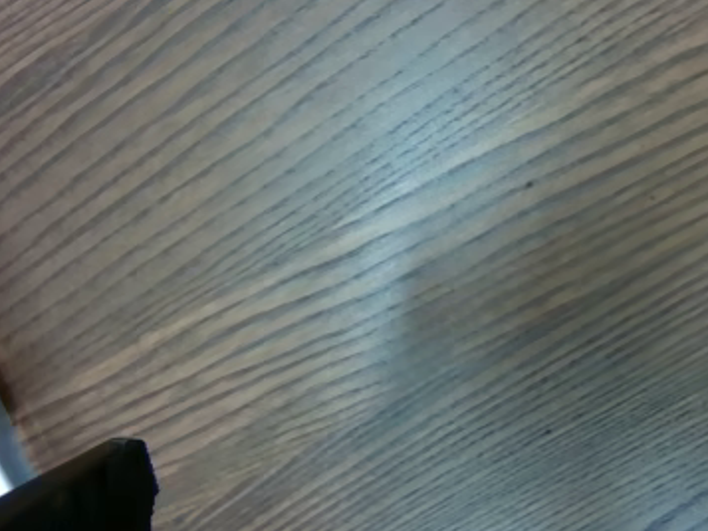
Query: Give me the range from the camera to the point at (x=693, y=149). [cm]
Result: 22.6 cm
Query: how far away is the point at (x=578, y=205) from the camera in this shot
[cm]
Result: 23.8 cm
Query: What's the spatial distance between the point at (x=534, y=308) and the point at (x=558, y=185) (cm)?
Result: 4.9 cm
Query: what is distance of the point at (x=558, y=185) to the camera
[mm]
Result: 239 mm
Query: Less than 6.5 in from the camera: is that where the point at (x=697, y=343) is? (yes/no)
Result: no
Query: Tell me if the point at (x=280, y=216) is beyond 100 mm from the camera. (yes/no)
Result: yes
